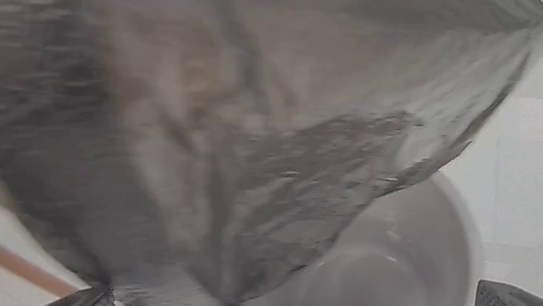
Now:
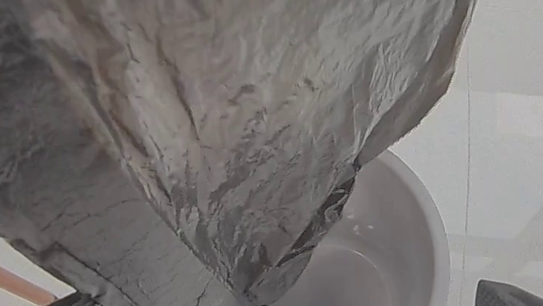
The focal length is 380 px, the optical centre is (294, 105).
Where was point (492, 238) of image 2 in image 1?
[517, 243]
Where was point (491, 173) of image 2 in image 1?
[517, 179]
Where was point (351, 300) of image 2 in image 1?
[379, 303]
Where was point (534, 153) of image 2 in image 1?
out of view
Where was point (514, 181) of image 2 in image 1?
[539, 187]
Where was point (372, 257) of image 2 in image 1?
[400, 262]
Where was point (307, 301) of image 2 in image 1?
[336, 304]
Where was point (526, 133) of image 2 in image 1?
out of view
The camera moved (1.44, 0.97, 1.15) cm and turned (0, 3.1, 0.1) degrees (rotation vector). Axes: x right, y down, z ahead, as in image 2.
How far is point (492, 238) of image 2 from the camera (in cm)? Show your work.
Match in image 1: (517, 243)
Lens distortion: too large to triangulate
Depth by eye ≈ 45.1 cm
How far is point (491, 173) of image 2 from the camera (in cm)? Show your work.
Match in image 1: (517, 179)
Lens distortion: too large to triangulate
Depth by eye ≈ 50.8 cm
